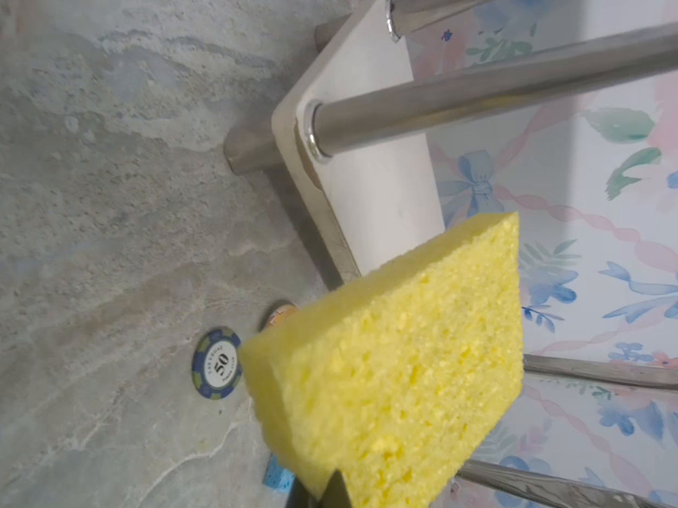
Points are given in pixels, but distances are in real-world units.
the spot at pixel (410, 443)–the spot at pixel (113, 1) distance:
21.5 cm
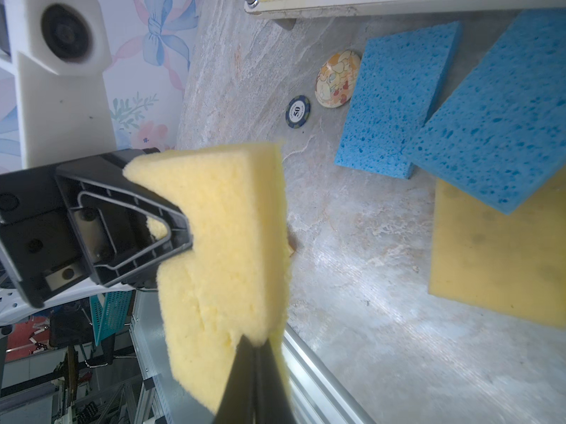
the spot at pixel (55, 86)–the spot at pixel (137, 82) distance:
52.4 cm
